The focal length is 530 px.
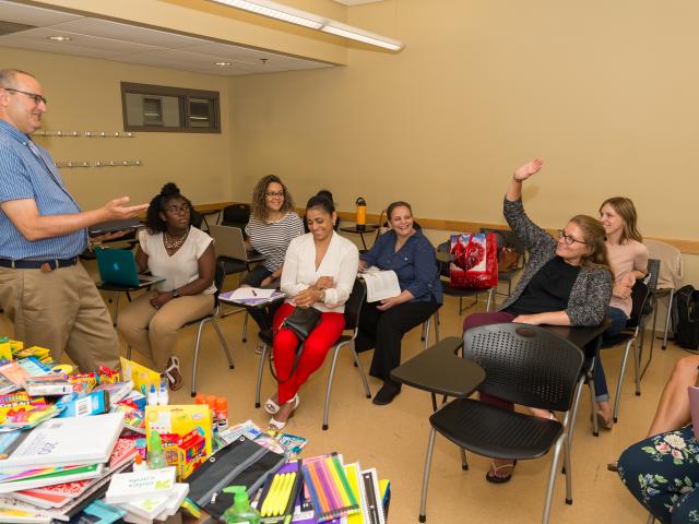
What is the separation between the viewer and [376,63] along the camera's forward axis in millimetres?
5875

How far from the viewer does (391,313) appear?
11.5 feet

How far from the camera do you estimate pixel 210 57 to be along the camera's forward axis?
5621 mm

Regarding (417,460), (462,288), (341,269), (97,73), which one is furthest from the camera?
(97,73)

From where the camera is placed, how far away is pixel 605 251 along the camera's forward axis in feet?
9.29

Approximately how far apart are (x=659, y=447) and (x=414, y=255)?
6.48ft

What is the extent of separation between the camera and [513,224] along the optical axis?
321 centimetres

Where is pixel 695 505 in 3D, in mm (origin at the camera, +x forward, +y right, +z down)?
(1656, 1089, 769)

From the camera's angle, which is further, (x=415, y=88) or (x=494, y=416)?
(x=415, y=88)

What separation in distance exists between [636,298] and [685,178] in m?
1.74

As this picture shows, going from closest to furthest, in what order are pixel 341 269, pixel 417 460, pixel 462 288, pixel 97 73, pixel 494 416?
pixel 494 416
pixel 417 460
pixel 341 269
pixel 462 288
pixel 97 73

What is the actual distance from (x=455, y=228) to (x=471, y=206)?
0.28 meters

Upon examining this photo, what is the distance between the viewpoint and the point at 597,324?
8.63 feet

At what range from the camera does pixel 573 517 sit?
2.31 m

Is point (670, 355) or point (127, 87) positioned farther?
point (127, 87)

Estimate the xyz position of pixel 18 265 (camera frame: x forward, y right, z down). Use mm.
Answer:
(2369, -1494, 17)

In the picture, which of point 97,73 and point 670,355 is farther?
point 97,73

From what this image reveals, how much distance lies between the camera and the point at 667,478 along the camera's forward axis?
1.87 m

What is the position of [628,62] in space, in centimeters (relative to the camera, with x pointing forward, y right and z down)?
(447, 237, -170)

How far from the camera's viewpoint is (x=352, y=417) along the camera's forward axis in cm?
319

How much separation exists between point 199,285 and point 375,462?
67.0 inches

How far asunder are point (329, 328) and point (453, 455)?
0.99 meters

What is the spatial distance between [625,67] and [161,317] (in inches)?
167
